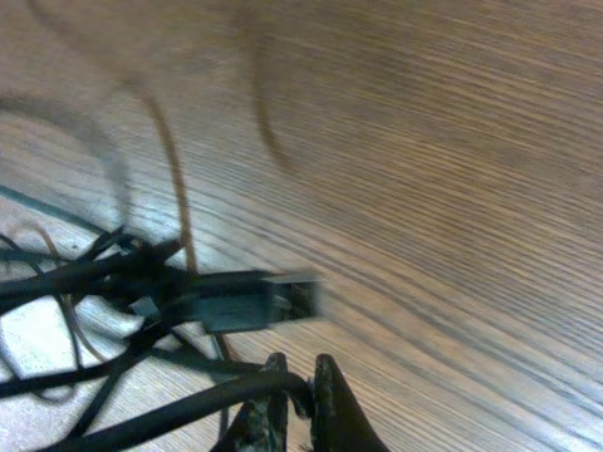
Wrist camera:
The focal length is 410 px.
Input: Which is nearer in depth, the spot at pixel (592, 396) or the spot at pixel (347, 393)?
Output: spot at pixel (347, 393)
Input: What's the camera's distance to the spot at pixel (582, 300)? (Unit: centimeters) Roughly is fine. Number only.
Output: 13
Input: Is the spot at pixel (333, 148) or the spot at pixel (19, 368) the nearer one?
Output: spot at pixel (333, 148)
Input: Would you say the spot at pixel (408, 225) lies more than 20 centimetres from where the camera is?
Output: nope
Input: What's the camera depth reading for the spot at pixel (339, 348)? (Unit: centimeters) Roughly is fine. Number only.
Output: 17
